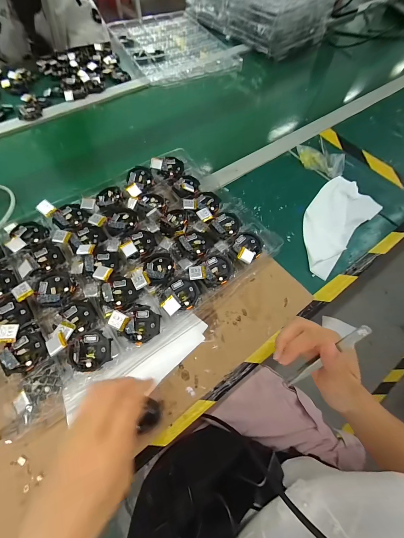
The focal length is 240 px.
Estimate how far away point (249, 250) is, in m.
0.375
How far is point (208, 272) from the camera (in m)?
0.354
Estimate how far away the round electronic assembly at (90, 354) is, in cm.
30.7
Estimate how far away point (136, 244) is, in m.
0.384
